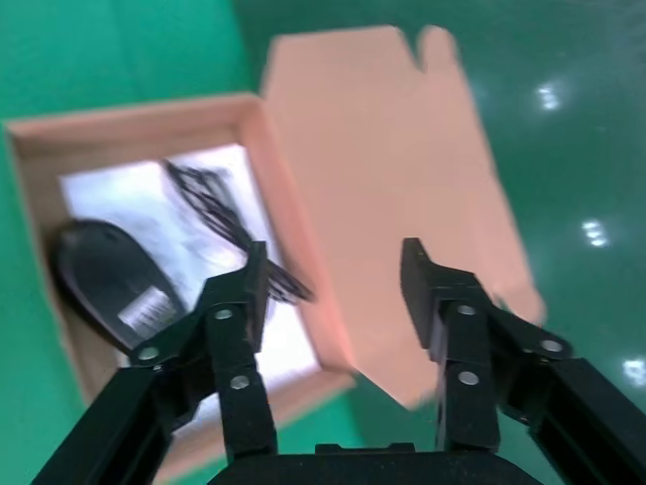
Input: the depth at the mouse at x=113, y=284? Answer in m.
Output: 0.307 metres.
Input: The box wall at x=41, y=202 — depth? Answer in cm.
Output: 31.7 centimetres.
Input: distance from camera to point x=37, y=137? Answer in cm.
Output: 31.0 centimetres.
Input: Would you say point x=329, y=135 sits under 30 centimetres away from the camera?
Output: Nope.
